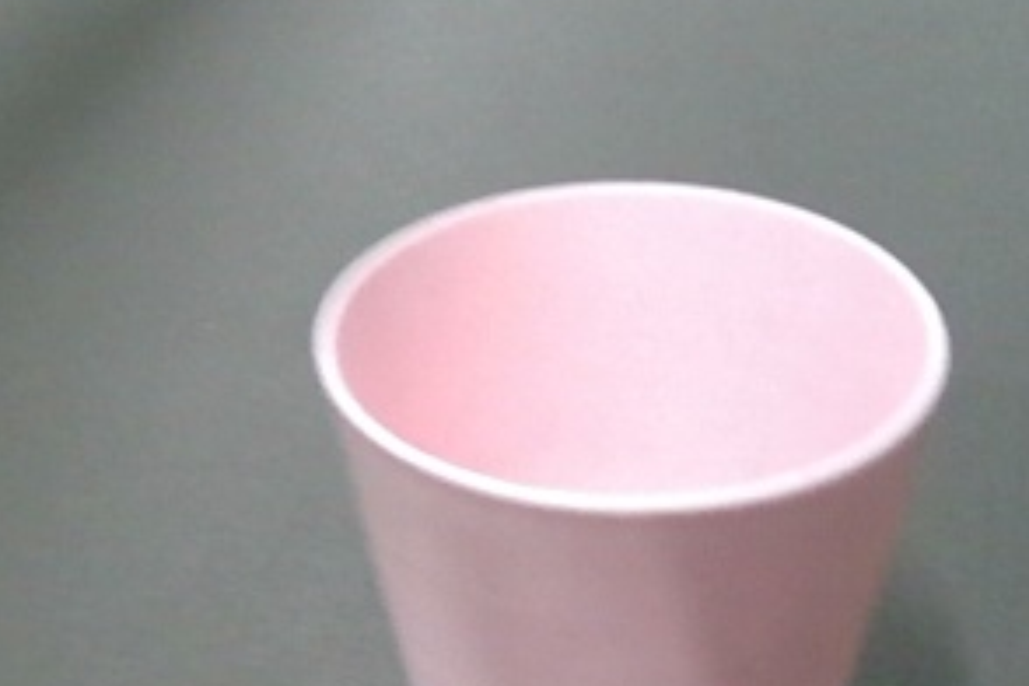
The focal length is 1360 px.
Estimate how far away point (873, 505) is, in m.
0.15
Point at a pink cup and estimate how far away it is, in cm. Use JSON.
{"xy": [635, 407], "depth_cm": 20.6}
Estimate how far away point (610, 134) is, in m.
0.42
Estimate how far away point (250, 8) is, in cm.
54.7
